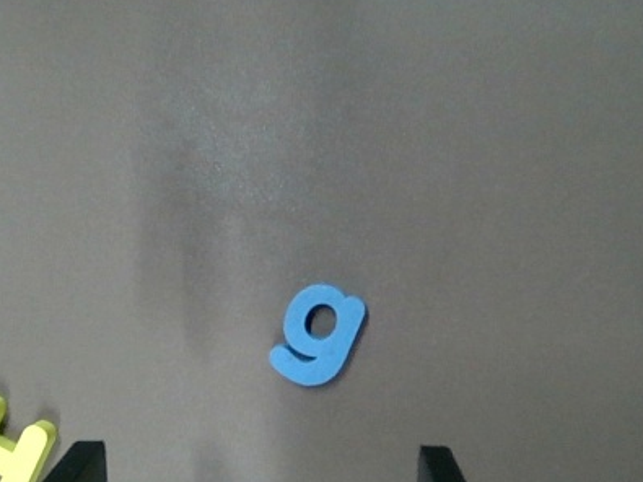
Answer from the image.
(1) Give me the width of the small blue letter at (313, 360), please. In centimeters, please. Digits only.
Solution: 2.4
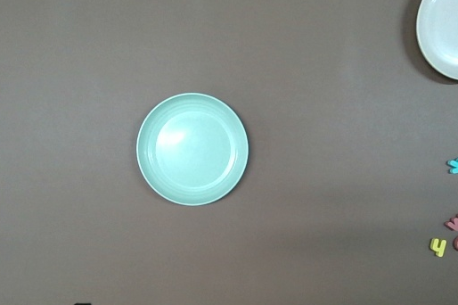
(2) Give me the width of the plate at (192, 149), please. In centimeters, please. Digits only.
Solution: 19.8
